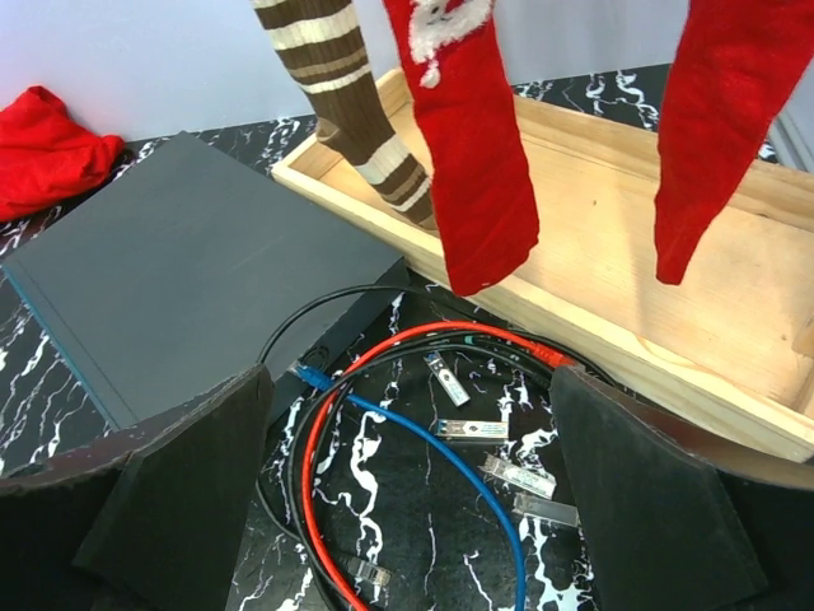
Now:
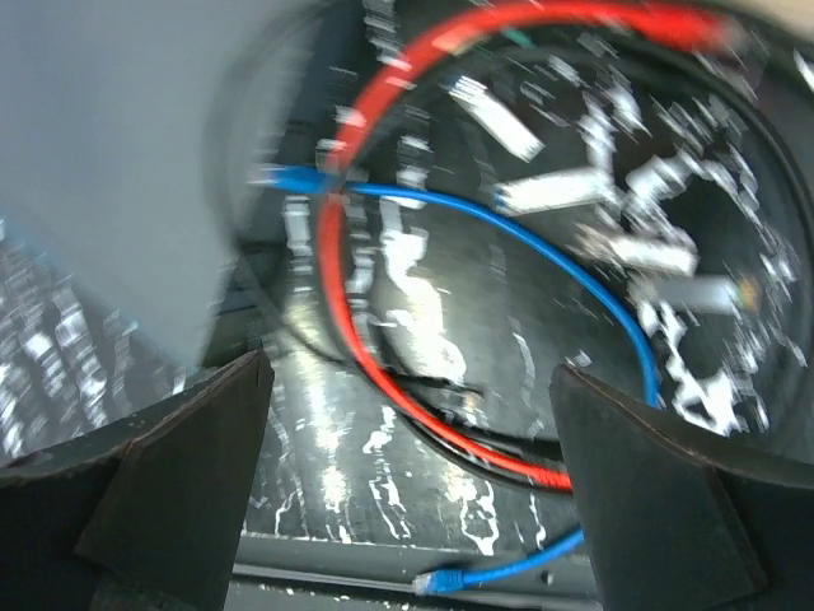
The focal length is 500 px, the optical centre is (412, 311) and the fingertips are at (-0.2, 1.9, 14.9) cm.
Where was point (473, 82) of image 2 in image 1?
[439, 357]
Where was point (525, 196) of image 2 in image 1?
[454, 428]
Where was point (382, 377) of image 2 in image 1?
[316, 538]
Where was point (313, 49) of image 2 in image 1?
[349, 308]
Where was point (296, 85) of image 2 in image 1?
[335, 325]
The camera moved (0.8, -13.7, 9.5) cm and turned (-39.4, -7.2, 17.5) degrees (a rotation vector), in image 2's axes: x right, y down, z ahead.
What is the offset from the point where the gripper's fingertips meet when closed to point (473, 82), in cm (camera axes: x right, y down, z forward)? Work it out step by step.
Match in image 1: (439, 357)
Lens distortion: small
Without the rotation = (439, 357) rotated by (39.4, 7.2, -17.5) degrees = (470, -51)
Disparity in y = -51 - 82 = -133 px
Pixels from centre = -51 - 311 = -362 px
Depth = (focal length * move down - pixels from centre * move ahead) / disparity = (500 * (-13.7) - (-362) * 9.5) / (-133) = (-6850 - (-3439)) / (-133) = -3411 / (-133) = 25.6 cm
Right of the camera = (x - centre x) * depth / focal length = (473 - 412) * 25.6 / 500 = 3.1 cm
Down from the camera = (y - centre y) * depth / focal length = (82 - 311) * 25.6 / 500 = -11.7 cm
Offset = (right, down, depth) - fingertips = (3.1, -11.7, 25.6) - (-0.2, 1.9, 14.9) = (3.3, -13.6, 10.7) cm
Between the fingers? no
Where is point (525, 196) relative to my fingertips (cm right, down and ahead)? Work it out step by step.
Match in image 1: (454, 428)
Lens distortion: small
Without the rotation = (454, 428) rotated by (39.4, 7.2, -17.5) degrees = (506, 36)
Disparity in y = 36 - 196 = -160 px
Pixels from centre = 36 - 311 = -275 px
Depth = (focal length * move down - pixels from centre * move ahead) / disparity = (500 * (-13.7) - (-275) * 9.5) / (-160) = (-6850 - (-2612.5)) / (-160) = -4237.5 / (-160) = 26.5 cm
Right of the camera = (x - centre x) * depth / focal length = (525 - 412) * 26.5 / 500 = 6.0 cm
Down from the camera = (y - centre y) * depth / focal length = (196 - 311) * 26.5 / 500 = -6.1 cm
Offset = (right, down, depth) - fingertips = (6.0, -6.1, 26.5) - (-0.2, 1.9, 14.9) = (6.2, -8.0, 11.6) cm
Between the fingers? no
